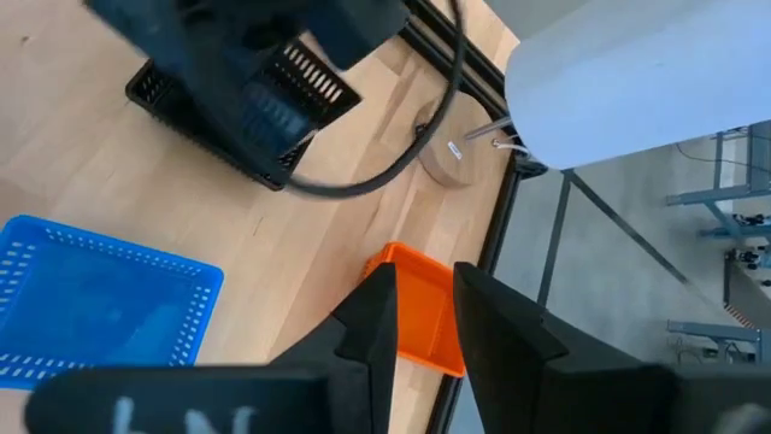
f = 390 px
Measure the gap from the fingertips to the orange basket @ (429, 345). About 44.7 cm
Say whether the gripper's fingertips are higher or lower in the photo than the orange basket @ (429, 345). Higher
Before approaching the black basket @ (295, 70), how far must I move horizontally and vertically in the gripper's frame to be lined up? Left: 10.0 cm, up: 5.6 cm
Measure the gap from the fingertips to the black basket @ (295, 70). About 32.8 cm
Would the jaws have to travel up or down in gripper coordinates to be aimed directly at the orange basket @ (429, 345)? Down
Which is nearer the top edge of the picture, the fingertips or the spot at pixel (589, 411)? The fingertips
